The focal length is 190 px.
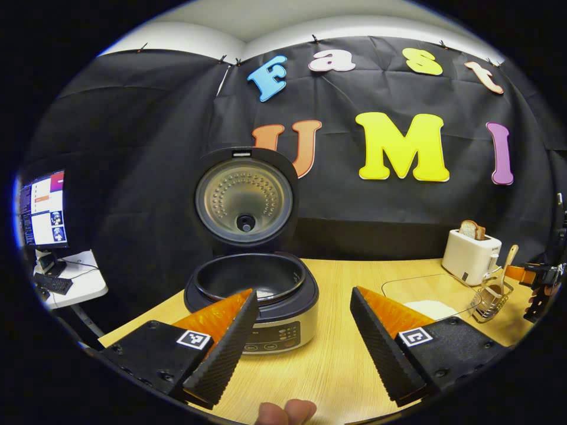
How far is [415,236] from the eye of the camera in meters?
0.525

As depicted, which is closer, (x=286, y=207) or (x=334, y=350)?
(x=334, y=350)

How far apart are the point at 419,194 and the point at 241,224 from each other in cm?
54.9

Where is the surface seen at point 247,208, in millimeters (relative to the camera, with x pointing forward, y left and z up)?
(370, 73, 9)

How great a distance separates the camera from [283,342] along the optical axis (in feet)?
0.618

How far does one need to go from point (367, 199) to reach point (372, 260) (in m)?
0.260

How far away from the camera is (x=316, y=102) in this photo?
643 mm

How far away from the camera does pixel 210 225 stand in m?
0.363

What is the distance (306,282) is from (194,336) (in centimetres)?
21.6

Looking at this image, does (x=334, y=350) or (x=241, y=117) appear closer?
(x=334, y=350)

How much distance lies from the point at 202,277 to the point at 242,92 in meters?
1.001

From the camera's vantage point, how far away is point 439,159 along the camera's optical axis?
0.435 metres

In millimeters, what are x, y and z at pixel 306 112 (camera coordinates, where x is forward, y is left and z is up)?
(667, -83, 469)

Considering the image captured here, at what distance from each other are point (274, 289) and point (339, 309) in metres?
0.157

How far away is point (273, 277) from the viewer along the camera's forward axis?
34.9cm

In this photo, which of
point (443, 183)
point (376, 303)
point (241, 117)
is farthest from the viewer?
point (241, 117)

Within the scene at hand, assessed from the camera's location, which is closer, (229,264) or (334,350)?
(334,350)

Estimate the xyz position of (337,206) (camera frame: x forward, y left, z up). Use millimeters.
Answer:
(629, -187, 22)

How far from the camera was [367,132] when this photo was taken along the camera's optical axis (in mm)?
547

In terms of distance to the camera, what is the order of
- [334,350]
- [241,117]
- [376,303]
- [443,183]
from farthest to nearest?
[241,117]
[443,183]
[334,350]
[376,303]

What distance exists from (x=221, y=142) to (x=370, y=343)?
0.958 m

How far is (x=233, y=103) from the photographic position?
81.5 cm

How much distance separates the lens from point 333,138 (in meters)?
0.621
